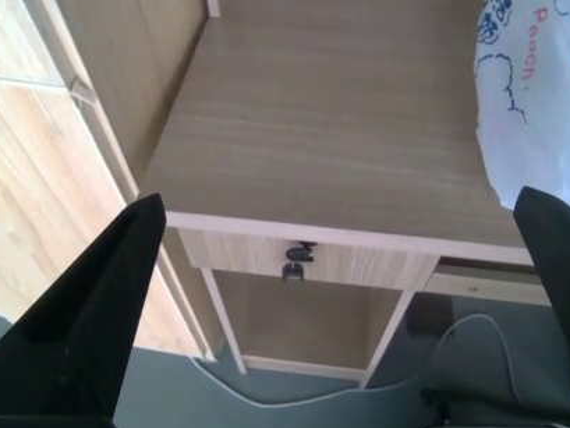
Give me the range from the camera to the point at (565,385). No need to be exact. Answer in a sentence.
Along the camera's viewing axis, the point at (565,385) is 101 centimeters out.

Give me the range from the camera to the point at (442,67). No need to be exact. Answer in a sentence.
Along the camera's viewing axis, the point at (442,67) is 57 centimeters out.

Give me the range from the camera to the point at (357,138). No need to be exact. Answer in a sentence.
Along the camera's viewing axis, the point at (357,138) is 50 centimeters out.

